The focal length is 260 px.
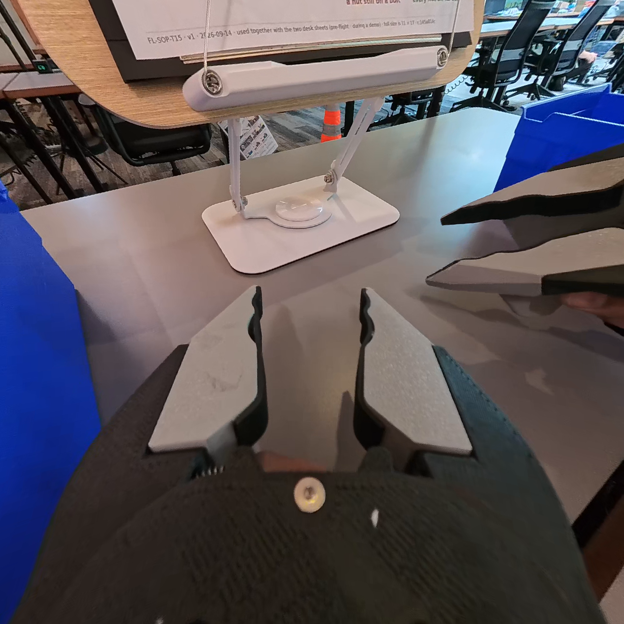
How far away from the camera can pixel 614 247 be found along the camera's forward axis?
125 millimetres

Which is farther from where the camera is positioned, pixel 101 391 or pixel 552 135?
pixel 552 135

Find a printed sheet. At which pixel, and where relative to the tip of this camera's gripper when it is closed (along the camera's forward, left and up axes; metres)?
[304,23], offset (0.025, 0.005, 0.181)

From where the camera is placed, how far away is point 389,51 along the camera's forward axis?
8.13 inches

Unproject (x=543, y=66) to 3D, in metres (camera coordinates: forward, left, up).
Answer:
(3.087, -2.734, 2.895)

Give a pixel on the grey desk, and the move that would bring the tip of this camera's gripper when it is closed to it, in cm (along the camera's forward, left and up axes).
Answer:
(135,256), offset (14.3, 19.9, 4.7)

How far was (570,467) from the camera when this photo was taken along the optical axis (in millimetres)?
153

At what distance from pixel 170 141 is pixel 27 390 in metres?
1.823

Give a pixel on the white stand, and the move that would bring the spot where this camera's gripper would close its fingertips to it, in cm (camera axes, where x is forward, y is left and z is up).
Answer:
(300,229), offset (16.6, 1.3, 8.5)

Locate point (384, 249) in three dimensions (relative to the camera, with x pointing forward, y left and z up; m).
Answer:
(0.294, -0.082, 0.070)

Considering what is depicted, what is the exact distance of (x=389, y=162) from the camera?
18.12 inches

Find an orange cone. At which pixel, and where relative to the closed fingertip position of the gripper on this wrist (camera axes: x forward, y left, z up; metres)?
(332,121), offset (1.451, -0.127, 1.151)

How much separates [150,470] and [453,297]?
0.256m

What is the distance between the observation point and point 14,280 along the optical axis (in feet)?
0.477

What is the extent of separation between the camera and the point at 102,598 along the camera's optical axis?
0.126 ft

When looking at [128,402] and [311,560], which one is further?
[128,402]

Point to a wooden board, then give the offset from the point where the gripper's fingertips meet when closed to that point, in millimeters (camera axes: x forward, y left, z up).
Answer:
(111, 87), offset (-1, 115, 115)

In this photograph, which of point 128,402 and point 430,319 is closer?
point 128,402

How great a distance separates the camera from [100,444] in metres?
0.062

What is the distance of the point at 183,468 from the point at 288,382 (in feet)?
0.448

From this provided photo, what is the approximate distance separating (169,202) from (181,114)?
240 mm

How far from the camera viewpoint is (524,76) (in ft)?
11.445
